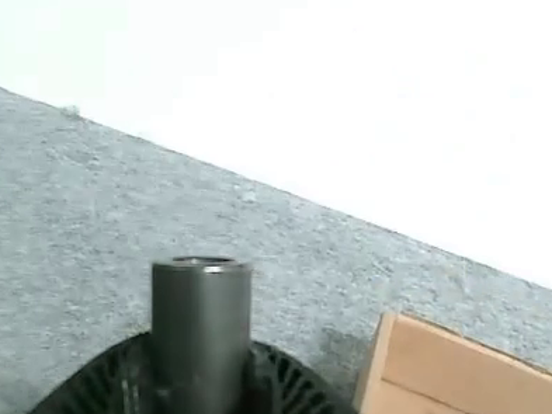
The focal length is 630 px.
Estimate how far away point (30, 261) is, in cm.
33.2
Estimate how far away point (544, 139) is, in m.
0.410
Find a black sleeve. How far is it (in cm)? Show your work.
Location: (198, 350)
Edges: (152, 359), (246, 359)
Apparent span = 246 - 152 = 94 px
Physical span: about 1.8 cm
Distance = focal length * physical span / apparent span = 630 * 1.8 / 94 = 12.1 cm
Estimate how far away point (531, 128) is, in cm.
40.9
